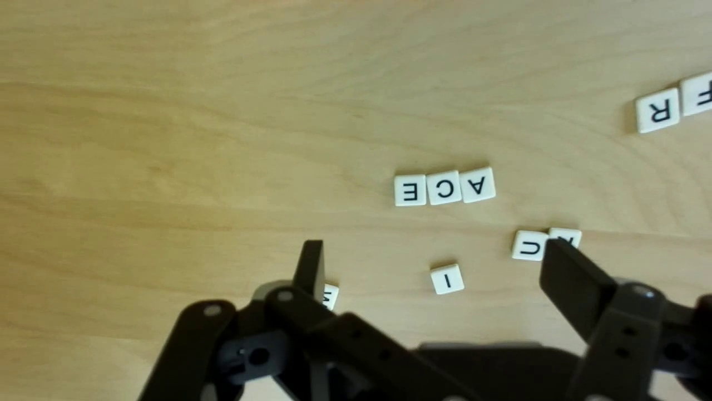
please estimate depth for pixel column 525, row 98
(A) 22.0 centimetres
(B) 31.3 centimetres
A
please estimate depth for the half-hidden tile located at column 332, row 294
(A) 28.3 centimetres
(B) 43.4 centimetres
A
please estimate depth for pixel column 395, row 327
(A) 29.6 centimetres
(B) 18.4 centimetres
A
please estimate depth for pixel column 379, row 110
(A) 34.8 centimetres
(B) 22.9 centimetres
B
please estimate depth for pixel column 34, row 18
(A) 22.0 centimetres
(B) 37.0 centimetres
A
